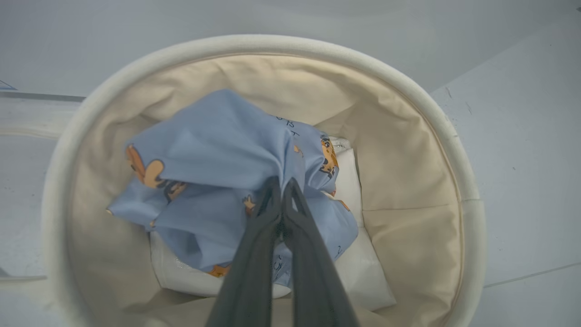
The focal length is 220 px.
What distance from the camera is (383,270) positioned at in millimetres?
209

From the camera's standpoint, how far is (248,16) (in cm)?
16.6

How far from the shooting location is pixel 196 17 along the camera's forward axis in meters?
0.165

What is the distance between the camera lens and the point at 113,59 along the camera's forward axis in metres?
0.204

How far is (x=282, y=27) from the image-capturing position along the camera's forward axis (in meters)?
0.170

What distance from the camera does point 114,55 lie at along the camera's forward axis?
19.9cm
